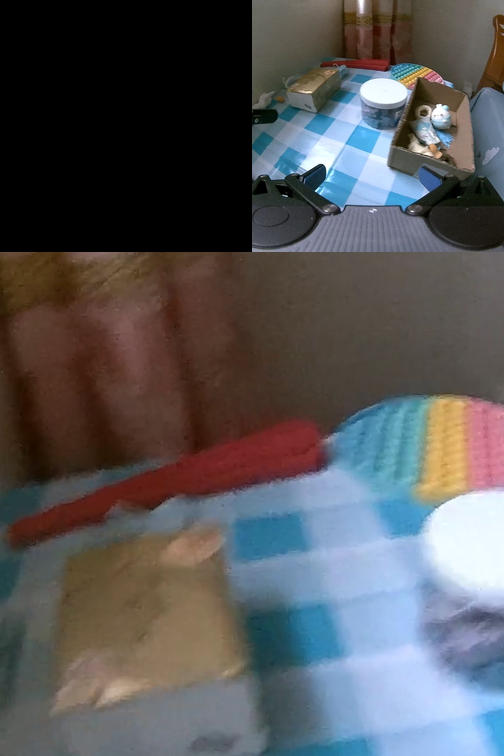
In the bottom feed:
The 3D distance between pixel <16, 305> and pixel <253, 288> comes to 607mm.
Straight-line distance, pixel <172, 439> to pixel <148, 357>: 92mm.
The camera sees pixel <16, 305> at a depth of 625mm.
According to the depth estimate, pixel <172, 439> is 652mm from the camera.
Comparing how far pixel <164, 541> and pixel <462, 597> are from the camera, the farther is pixel <164, 541>.
